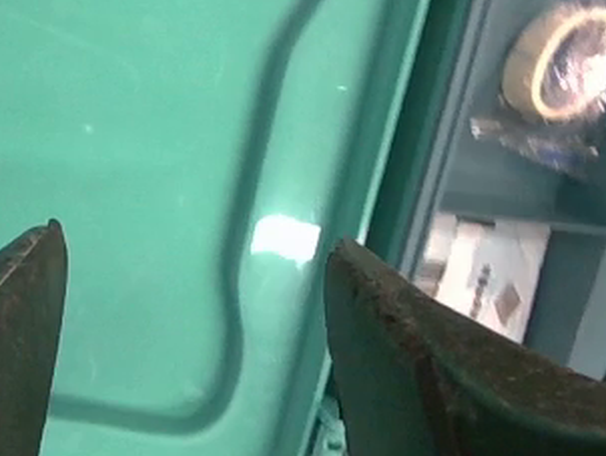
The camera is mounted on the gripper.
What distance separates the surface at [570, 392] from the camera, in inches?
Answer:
Roughly 3.2 in
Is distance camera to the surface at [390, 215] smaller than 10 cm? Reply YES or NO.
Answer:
NO
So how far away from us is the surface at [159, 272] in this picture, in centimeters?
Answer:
Roughly 23.4 cm
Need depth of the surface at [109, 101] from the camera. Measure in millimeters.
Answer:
Roughly 215 mm
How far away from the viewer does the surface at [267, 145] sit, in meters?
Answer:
Roughly 0.221 m
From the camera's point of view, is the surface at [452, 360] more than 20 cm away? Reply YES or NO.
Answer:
NO
